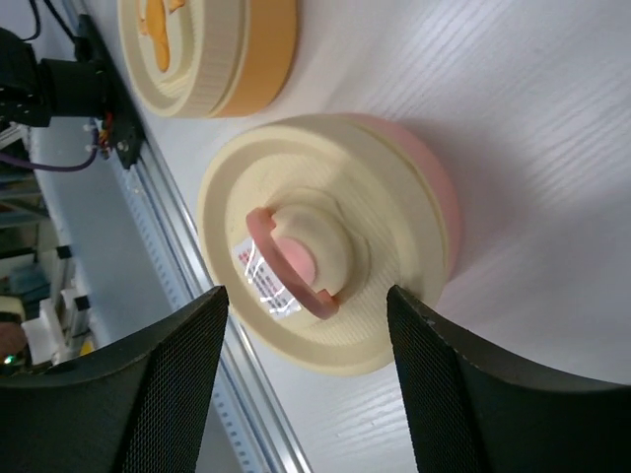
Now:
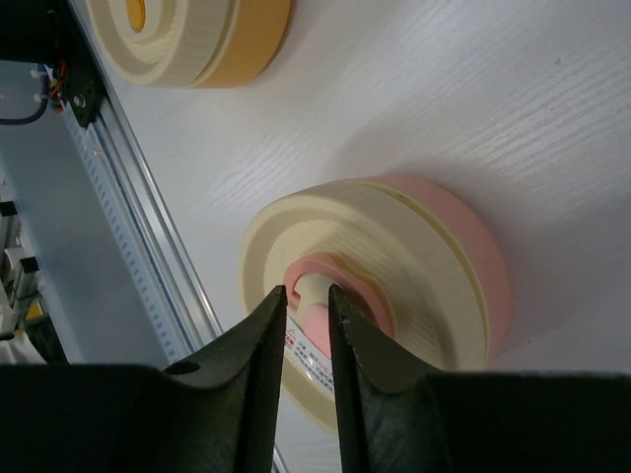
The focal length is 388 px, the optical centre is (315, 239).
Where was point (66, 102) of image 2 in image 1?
[112, 149]
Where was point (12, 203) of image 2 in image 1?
[67, 247]
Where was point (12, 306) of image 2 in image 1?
[67, 345]
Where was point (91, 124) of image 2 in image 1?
[132, 165]
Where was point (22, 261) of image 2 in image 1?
[75, 300]
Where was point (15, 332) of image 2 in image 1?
hidden
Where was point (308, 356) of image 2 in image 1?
moved
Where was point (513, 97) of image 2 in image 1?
[497, 87]
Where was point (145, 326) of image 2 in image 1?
hidden
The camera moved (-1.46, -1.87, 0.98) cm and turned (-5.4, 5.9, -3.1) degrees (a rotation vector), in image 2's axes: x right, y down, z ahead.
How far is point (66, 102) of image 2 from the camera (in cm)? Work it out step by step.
In image 1: (112, 149)
Lens distortion: small
Corrected for the turn = (112, 149) rotated by (5.4, -5.9, 3.1) degrees = (58, 89)
Parallax in y = 89 − 102 = -13 px
Pixels from centre = 89 − 239 = -150 px
Depth = (focal length × move down − pixels from centre × move ahead) / parallax = (388 × (-1.87) − (-150) × 0.98) / (-13) = (-725.56 − (-147)) / (-13) = -578.56 / (-13) = 44.5 cm
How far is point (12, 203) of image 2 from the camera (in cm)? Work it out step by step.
In image 1: (67, 247)
Lens distortion: small
Corrected for the turn = (67, 247) rotated by (5.4, -5.9, 3.1) degrees = (6, 194)
Parallax in y = 194 − 203 = -9 px, too small to triangulate
Depth ≈ 74.0 cm
